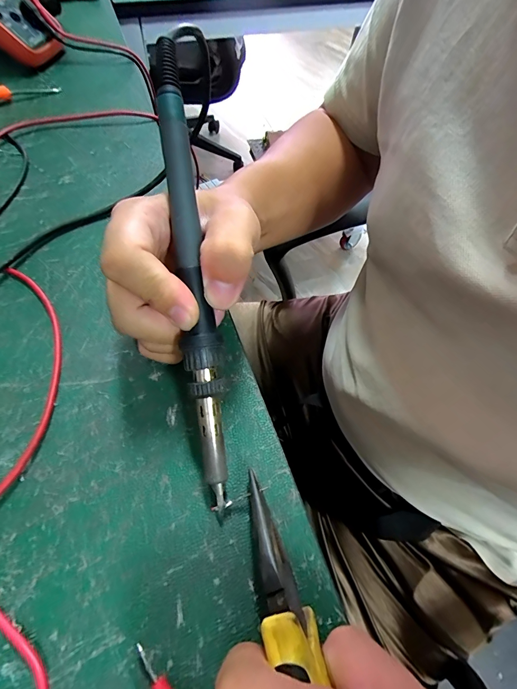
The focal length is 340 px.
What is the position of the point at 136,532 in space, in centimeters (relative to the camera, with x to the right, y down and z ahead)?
(-6.2, 9.6, 17.3)

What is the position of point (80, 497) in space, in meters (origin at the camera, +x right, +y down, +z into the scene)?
(-0.095, 0.081, 0.180)

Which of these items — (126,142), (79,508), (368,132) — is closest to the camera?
(79,508)

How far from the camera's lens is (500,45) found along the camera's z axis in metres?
0.17

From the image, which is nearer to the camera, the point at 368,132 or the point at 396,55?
the point at 396,55

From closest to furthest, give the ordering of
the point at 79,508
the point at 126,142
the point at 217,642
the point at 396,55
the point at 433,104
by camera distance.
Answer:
the point at 217,642, the point at 79,508, the point at 433,104, the point at 396,55, the point at 126,142

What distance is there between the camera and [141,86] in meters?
0.43

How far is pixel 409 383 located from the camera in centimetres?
24.0

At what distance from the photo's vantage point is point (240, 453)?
195 millimetres

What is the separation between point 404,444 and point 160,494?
196 mm

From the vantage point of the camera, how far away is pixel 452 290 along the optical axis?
0.20 metres

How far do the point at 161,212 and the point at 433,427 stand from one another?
0.21 meters

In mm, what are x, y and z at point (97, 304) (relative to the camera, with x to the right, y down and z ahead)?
(-114, -29, 240)

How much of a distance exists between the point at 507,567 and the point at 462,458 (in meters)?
0.19

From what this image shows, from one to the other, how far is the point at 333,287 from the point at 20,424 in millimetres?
1217

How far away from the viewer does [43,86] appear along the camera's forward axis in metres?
0.37

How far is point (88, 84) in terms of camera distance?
0.38 meters

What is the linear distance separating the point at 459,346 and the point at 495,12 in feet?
0.56

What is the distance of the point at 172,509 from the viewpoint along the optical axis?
179 mm

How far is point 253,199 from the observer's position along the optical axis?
0.765 ft

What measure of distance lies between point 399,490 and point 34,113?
54.3 centimetres

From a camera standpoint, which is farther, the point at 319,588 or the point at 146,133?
the point at 146,133

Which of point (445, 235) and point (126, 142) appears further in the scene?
point (126, 142)
